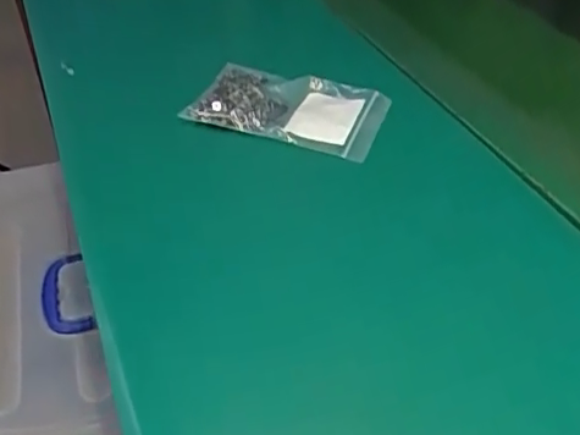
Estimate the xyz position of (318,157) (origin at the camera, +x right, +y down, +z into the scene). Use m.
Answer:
(0.022, -0.047, 0.530)

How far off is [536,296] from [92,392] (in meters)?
0.503

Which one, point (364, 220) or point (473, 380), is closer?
point (364, 220)

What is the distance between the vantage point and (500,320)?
2.166ft

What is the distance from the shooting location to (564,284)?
1.948ft

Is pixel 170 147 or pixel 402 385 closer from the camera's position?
pixel 170 147

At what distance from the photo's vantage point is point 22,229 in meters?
1.010

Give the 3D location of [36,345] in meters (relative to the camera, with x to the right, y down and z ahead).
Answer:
(-0.327, 0.164, 0.889)

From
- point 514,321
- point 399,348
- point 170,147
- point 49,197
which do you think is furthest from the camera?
point 49,197

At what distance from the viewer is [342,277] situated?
662 mm

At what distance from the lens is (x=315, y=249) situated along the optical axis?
63.3 centimetres

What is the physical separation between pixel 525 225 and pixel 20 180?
31.34 inches

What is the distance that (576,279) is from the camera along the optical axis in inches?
22.97

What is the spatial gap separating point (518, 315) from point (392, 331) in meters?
0.132

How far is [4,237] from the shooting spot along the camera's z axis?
103.0 cm

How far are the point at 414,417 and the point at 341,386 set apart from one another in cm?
8.5

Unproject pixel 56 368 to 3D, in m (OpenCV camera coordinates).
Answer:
(-0.290, 0.188, 0.859)

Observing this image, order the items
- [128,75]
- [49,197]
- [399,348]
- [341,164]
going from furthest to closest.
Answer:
[49,197]
[128,75]
[399,348]
[341,164]

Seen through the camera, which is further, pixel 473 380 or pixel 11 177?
pixel 11 177

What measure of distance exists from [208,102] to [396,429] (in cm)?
41.3

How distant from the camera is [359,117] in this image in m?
0.554

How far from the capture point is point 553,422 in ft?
2.164

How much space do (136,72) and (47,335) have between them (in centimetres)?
35.2
